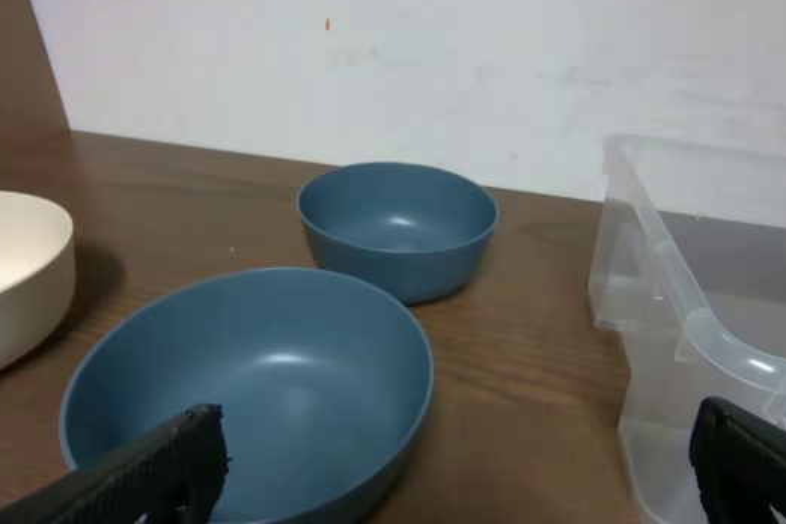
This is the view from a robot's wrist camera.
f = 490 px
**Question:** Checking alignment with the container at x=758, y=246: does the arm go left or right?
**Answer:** right

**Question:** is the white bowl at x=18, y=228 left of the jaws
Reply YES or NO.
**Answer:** YES

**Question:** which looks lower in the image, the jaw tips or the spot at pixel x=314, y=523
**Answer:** the spot at pixel x=314, y=523

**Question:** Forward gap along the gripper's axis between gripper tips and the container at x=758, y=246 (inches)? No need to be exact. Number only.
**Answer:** 12

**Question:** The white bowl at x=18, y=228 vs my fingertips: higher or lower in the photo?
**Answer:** higher

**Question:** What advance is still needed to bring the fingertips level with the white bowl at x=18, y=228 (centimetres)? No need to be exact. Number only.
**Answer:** 25

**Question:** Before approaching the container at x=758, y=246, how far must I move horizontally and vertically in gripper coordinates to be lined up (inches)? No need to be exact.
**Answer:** 10 right, 4 down

